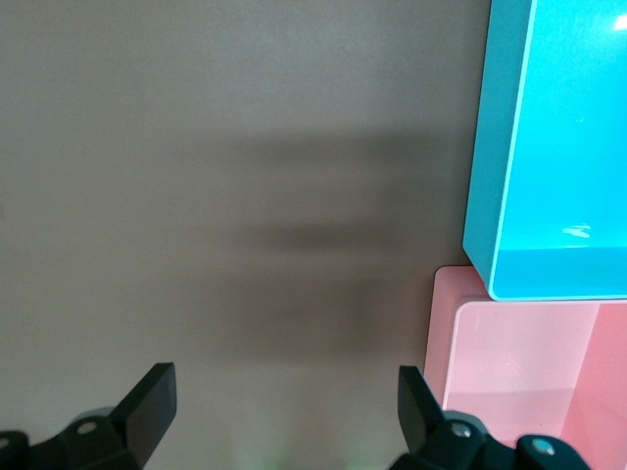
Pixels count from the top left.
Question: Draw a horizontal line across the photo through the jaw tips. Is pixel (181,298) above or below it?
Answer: above

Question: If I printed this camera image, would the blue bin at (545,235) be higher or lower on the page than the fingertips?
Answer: higher

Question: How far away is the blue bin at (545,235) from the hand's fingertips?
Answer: roughly 41.4 centimetres

